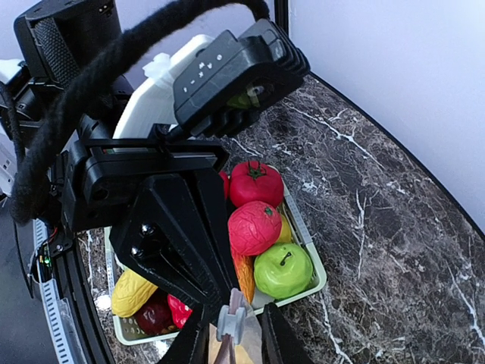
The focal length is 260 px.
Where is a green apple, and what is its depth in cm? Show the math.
Location: (282, 270)
Edge pixels: (258, 289), (307, 255)
Size in pixels = sqrt((307 - 258)^2 + (289 - 255)^2) = 60 px
Real size ≈ 7.4 cm
Distance from the camera = focal length * real size / size in pixels = 260 * 7.4 / 60 = 32.1 cm
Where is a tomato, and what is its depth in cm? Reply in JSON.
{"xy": [255, 182], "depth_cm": 34.7}
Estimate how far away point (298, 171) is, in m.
0.497
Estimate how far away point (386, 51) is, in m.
0.436
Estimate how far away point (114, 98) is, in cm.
15.2
